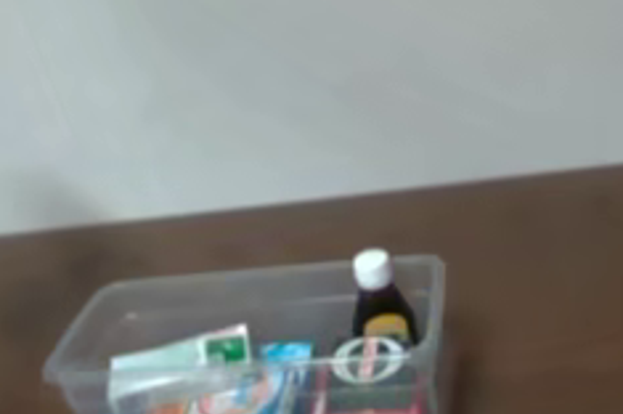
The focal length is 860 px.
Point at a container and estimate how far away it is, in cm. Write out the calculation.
Pixel: (290, 407)
Edges: (43, 376), (446, 353)
Size in the image = √((446 − 43)² + (376 − 353)²) = 404 px
Real size ≈ 32.2 cm
Depth = focal length × real size / size in the image = 860 × 32.2 / 404 = 68.5 cm
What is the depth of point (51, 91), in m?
1.085
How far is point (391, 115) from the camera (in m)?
1.016
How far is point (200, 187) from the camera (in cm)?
110.3
